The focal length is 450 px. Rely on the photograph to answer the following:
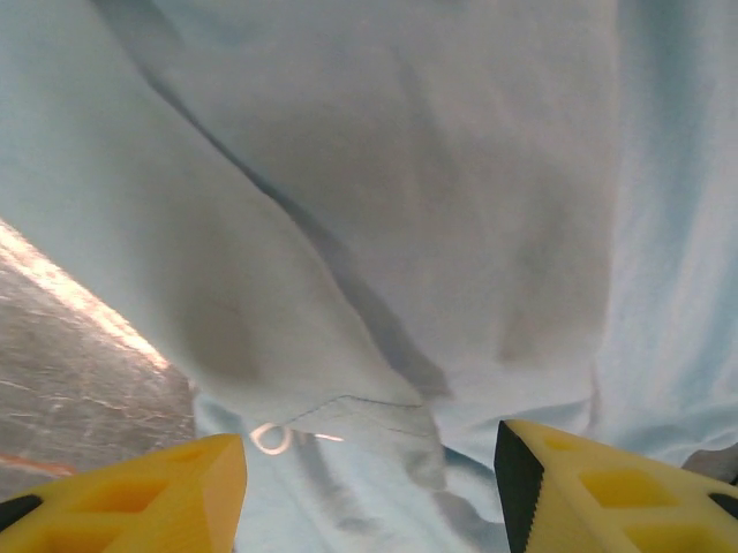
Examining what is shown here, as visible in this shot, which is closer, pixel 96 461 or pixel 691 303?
pixel 96 461

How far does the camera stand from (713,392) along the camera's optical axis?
22.6cm

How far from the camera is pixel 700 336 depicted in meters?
0.202

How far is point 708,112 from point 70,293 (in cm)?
19.5

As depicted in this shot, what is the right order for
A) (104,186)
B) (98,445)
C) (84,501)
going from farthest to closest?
(98,445)
(104,186)
(84,501)

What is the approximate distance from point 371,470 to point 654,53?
0.151 m

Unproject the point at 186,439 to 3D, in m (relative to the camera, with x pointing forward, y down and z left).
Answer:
(0.153, 0.055, 0.060)

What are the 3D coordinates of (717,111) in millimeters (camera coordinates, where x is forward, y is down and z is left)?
(142, -53, -112)

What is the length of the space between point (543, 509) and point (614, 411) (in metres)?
0.177

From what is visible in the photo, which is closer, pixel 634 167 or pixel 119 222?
pixel 119 222

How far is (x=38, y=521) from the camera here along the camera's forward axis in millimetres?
59

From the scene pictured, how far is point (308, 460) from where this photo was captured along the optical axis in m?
0.138

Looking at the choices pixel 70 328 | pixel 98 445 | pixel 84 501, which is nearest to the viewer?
pixel 84 501

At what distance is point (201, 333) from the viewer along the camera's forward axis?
9.8 cm

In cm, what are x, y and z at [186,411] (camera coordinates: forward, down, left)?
(14.7, 4.4, 5.8)

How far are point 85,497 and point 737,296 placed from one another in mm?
240

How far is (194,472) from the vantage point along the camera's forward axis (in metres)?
0.072

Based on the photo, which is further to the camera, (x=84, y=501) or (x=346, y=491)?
(x=346, y=491)

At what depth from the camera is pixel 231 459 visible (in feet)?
0.272

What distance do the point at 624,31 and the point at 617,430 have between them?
189 mm

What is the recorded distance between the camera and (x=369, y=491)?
0.503ft

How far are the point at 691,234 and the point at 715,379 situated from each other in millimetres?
99

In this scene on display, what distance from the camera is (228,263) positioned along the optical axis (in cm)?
8.8
